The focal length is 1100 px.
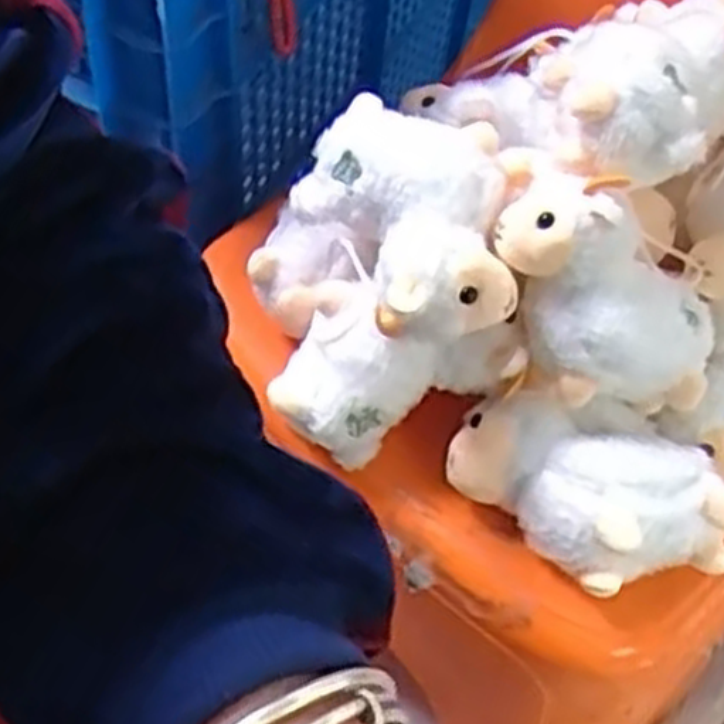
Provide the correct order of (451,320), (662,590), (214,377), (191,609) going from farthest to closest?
(662,590)
(451,320)
(214,377)
(191,609)

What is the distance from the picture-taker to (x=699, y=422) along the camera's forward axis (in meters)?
0.538

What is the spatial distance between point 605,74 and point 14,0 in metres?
0.253

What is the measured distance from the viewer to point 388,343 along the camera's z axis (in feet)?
1.631

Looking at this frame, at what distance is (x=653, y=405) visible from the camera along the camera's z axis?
527 millimetres

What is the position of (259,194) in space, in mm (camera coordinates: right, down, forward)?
(-67, -111, 723)

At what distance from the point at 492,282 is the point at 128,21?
22.2 centimetres

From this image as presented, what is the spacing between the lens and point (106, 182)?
1.081 feet

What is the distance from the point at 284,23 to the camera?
0.591m

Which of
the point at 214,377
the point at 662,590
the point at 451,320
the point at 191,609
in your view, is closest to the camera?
the point at 191,609

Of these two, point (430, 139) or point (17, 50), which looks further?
point (430, 139)

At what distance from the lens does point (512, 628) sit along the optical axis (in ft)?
1.683

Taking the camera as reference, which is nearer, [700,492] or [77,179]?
[77,179]

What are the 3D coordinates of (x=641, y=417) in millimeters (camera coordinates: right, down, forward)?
(135, 26, 539)

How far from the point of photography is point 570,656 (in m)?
0.507

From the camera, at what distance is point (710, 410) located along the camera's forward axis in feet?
1.755

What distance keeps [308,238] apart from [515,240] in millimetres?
108

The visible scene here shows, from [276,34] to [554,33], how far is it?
158 mm

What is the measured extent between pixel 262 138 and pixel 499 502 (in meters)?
0.287

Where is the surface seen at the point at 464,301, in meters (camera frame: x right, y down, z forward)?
(0.043, -0.026, 0.462)

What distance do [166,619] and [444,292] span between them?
0.236 meters

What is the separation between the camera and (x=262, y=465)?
0.958 ft

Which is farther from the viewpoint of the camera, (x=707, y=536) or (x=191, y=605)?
(x=707, y=536)
